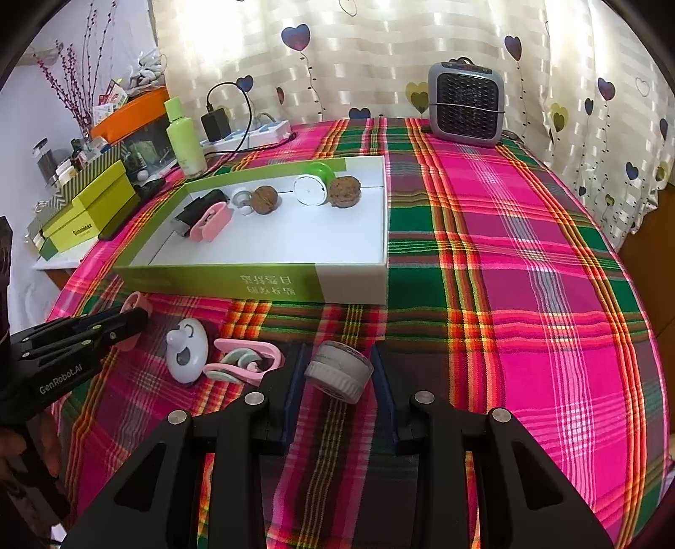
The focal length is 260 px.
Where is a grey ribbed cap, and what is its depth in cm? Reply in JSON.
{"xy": [340, 372], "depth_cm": 10.2}
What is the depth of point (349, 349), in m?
0.109
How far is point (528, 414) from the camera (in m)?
0.094
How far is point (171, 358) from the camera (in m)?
0.132
